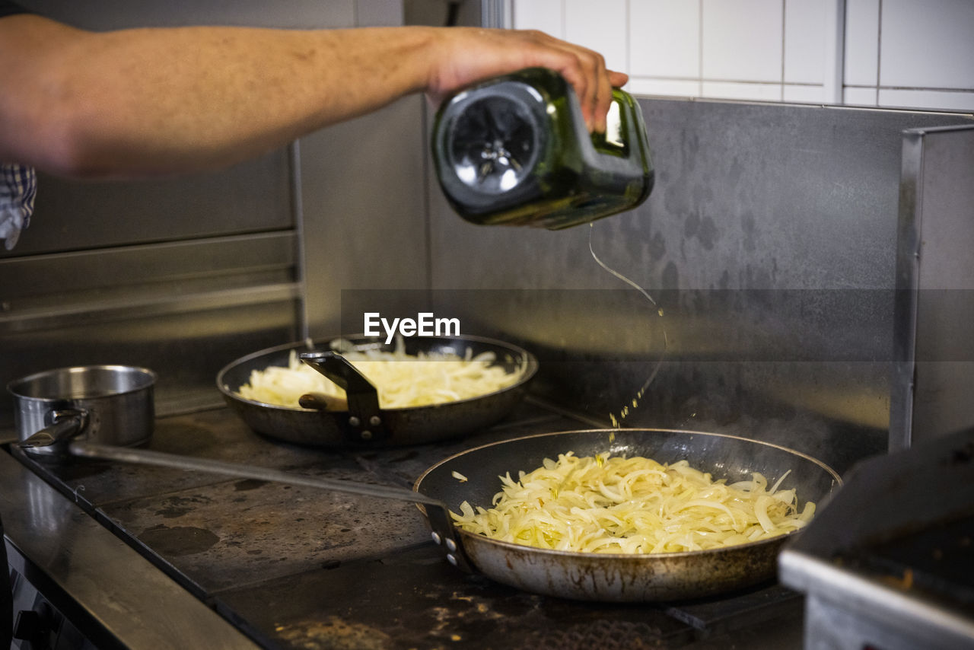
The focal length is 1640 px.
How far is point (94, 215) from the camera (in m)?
1.75
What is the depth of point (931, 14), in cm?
139.6
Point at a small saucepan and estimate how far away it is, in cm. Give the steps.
Position in the image: (85, 406)
Opposite edges: (14, 410), (153, 403)
Size in pixels = √((153 − 14)² + (410 − 403)²) = 139 px
True size ≈ 13.5 cm
Distance = focal length × true size / size in pixels = 1640 × 13.5 / 139 = 159.3 cm
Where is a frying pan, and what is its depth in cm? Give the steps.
Position in the image: (564, 563)
Opposite edges: (27, 447), (821, 499)
Size in pixels = √((821 − 27)² + (499 − 447)²) = 796 px
True size ≈ 59.6 cm
Distance = focal length × true size / size in pixels = 1640 × 59.6 / 796 = 122.8 cm
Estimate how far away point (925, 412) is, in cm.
118.5
